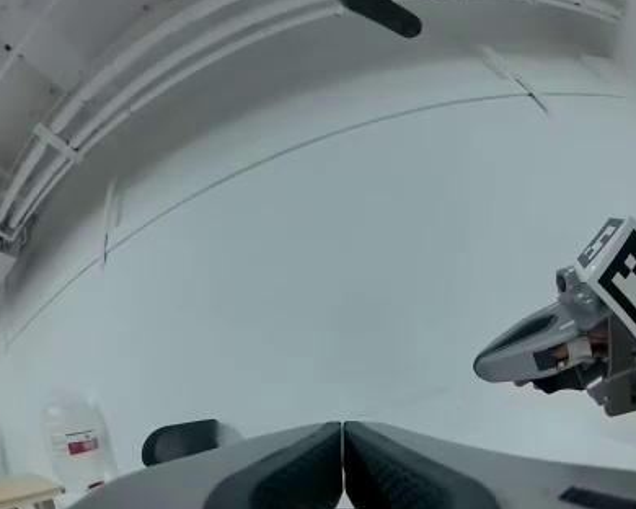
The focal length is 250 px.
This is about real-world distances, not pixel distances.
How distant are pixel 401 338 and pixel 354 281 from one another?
23.7cm

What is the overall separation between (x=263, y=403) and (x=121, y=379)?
823 mm

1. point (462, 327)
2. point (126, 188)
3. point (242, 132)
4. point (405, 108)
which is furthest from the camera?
point (126, 188)

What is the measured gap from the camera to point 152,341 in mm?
950

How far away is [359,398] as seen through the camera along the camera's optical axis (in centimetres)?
62.7

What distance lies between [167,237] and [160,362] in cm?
62.1

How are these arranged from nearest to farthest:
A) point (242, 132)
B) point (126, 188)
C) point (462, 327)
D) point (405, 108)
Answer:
point (462, 327)
point (405, 108)
point (242, 132)
point (126, 188)

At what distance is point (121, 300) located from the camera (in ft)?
3.742

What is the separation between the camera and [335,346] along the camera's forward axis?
2.347ft

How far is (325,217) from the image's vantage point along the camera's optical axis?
923 millimetres

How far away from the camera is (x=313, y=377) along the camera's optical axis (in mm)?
693

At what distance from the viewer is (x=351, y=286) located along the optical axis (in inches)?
30.82

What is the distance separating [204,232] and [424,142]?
1.014m

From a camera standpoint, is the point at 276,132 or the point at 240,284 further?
the point at 276,132

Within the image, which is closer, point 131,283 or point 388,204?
point 388,204

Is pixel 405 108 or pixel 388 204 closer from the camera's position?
pixel 388 204

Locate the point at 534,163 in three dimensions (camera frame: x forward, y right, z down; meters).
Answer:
(0.757, 0.821, -0.396)

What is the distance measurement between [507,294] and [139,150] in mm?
2460

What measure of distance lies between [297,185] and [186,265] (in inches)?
23.57

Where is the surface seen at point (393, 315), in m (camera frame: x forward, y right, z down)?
(0.703, 0.229, 0.181)

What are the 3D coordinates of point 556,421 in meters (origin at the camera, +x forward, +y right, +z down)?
(0.413, 0.695, 0.452)

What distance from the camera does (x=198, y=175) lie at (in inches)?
50.09

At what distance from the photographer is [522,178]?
0.749 m
